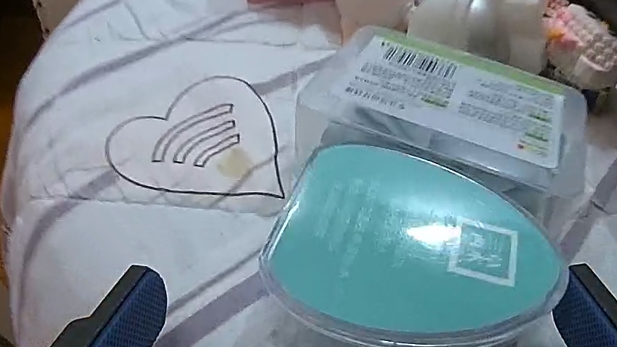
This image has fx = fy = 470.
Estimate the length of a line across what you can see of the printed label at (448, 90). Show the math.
Physical span ≈ 7.0 cm
Edge pixels: (357, 60), (561, 129)
Apparent span = √((561 − 357)² + (129 − 60)²) = 215 px
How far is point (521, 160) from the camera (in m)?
0.12
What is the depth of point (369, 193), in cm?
10.8
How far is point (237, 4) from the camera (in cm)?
24.1
